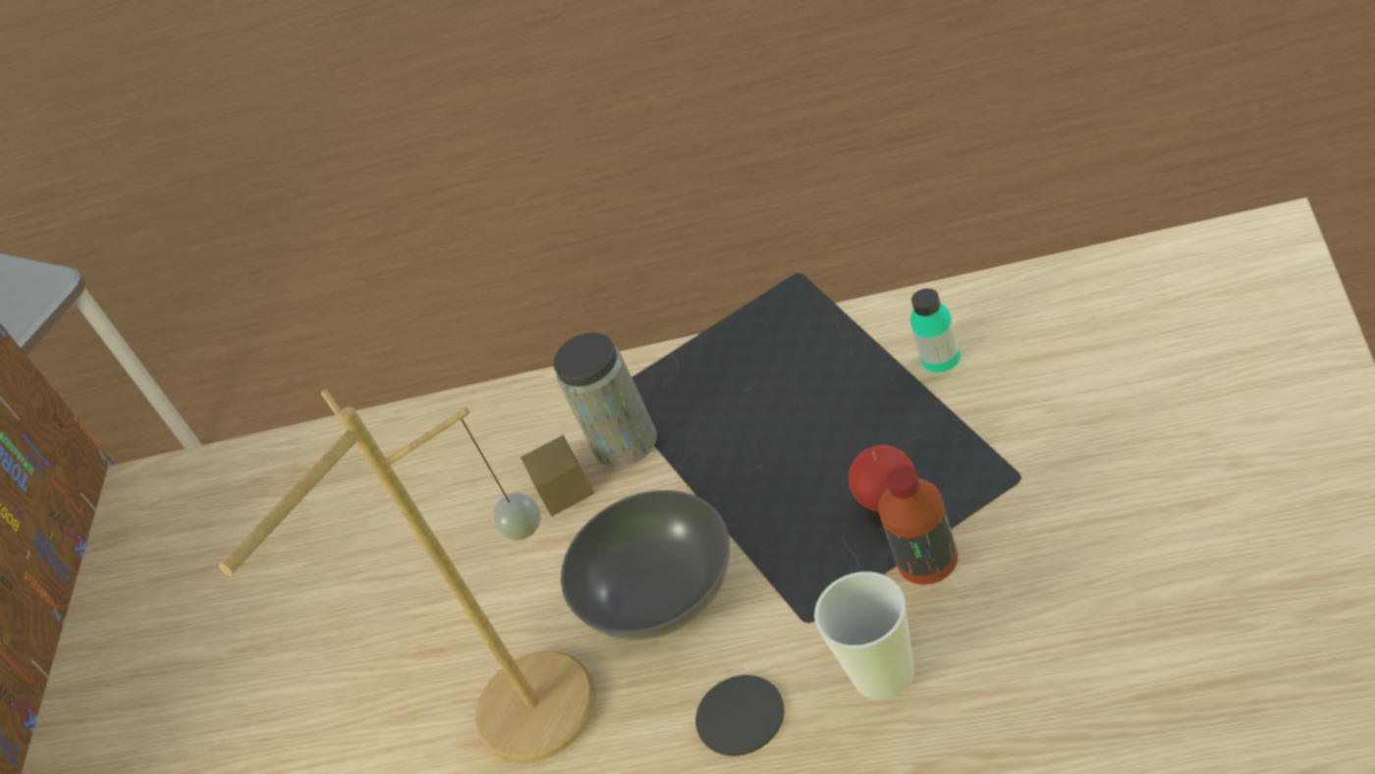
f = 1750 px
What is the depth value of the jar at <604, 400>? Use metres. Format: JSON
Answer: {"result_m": 1.88}
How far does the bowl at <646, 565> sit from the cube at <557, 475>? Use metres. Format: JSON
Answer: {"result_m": 0.15}
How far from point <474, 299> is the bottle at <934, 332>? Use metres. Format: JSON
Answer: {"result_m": 1.55}
